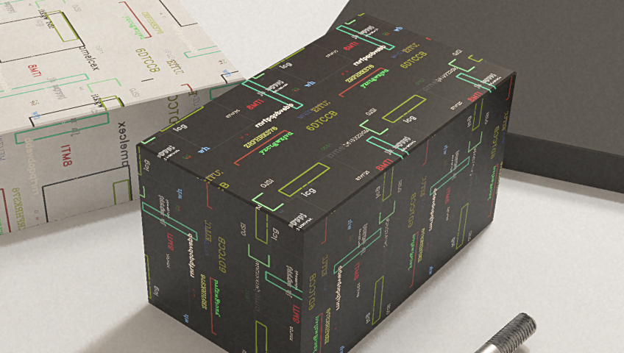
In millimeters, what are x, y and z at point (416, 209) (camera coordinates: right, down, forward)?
(41, 13, 434)

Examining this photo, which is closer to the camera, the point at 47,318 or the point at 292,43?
the point at 47,318

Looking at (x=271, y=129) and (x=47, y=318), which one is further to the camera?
(x=47, y=318)

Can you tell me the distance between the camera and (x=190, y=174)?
1.297ft

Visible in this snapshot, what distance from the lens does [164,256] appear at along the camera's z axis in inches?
16.99

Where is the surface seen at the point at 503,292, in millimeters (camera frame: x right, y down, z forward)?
(82, 50, 468)

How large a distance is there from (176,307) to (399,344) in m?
0.091

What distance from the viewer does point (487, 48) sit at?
597 mm

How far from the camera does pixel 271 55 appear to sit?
2.060 ft

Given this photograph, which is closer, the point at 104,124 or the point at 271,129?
the point at 271,129

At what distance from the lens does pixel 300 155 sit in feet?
1.329

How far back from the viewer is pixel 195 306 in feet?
1.423

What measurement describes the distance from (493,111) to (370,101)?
0.184ft

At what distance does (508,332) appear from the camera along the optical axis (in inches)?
16.89

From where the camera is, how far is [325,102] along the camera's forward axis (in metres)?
0.436

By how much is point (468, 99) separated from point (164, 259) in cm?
13.7
